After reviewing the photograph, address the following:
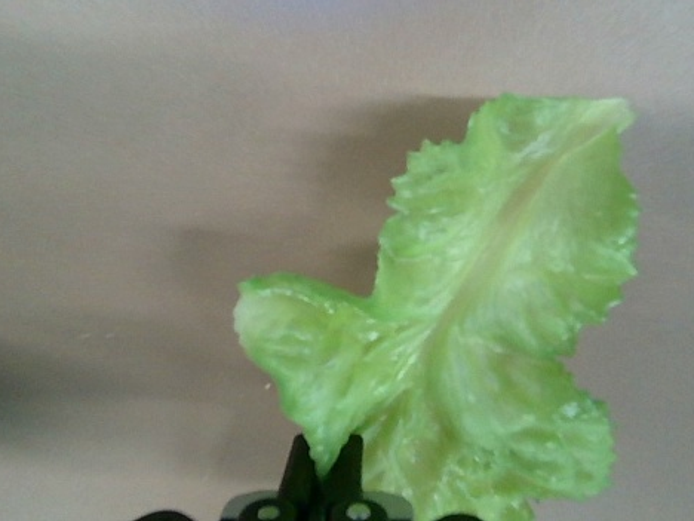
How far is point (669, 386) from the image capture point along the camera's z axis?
8.25 inches

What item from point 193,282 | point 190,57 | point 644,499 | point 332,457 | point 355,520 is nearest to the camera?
point 355,520

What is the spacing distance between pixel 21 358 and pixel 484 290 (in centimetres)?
16.6

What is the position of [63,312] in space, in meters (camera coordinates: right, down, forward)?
(-0.098, 0.018, 0.201)

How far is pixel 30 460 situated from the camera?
0.739 ft

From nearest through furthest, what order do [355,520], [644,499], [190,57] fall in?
[355,520], [190,57], [644,499]

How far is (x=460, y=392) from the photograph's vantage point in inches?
5.82

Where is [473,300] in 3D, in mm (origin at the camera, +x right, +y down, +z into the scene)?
(33, 10, 147)

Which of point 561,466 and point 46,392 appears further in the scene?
point 46,392

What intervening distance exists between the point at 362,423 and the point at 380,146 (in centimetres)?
8.3

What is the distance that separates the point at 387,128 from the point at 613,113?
0.210ft

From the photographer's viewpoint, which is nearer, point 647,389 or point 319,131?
point 319,131

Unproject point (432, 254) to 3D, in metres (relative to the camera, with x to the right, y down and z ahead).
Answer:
(0.022, -0.002, 0.146)

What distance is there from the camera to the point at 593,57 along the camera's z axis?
0.17 m

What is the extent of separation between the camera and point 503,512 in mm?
165

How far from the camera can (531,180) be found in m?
0.14

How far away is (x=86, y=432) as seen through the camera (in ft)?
0.72

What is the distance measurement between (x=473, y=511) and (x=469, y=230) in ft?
0.27

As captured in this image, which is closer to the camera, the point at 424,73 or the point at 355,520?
the point at 355,520

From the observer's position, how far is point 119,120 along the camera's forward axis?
0.18m

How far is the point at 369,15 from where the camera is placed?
0.538ft

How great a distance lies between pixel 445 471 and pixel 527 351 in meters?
0.04

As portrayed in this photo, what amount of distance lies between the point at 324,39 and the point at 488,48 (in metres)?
0.05
